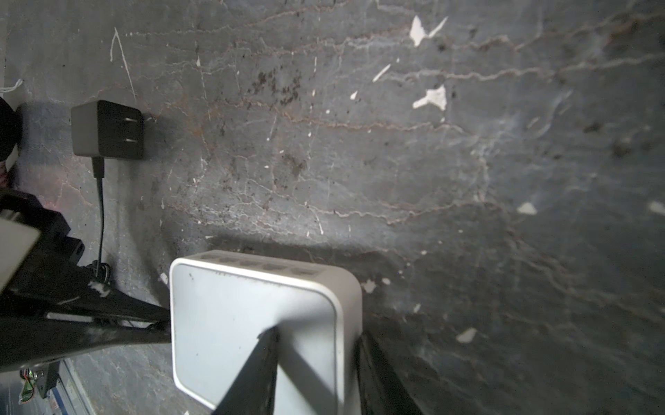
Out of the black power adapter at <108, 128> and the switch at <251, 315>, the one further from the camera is the black power adapter.
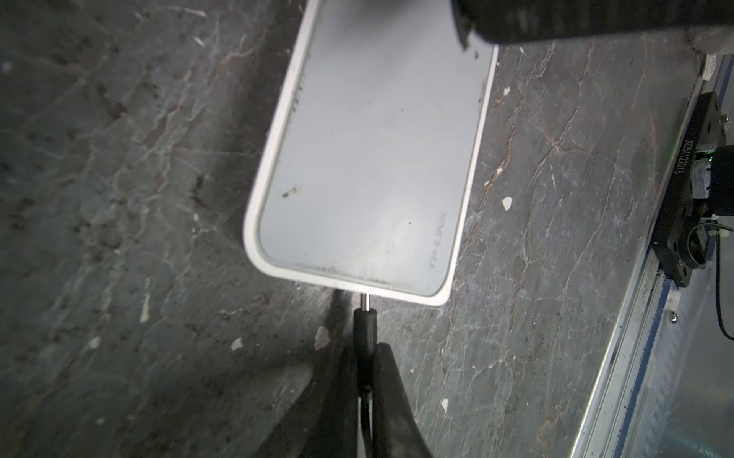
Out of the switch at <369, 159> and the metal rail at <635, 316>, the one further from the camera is the metal rail.
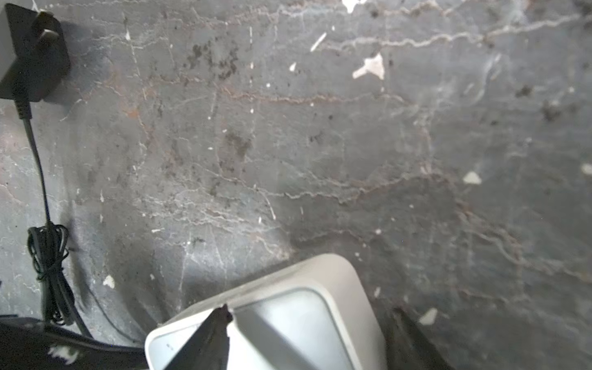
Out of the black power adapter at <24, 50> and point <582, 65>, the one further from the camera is the black power adapter at <24, 50>.
